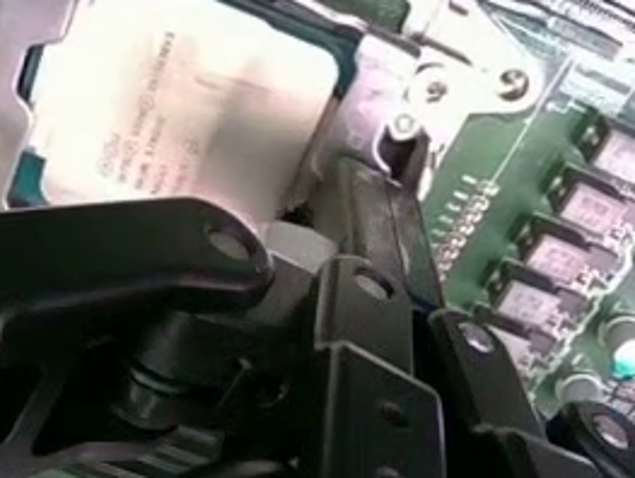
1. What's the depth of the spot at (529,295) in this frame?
6.8 inches.
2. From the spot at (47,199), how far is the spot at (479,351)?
3.1 inches.
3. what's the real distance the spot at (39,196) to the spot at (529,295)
3.4 inches.
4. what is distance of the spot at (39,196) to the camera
6.4 inches.
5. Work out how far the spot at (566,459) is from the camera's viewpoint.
4.1 inches.
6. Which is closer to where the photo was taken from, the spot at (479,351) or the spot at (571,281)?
The spot at (479,351).
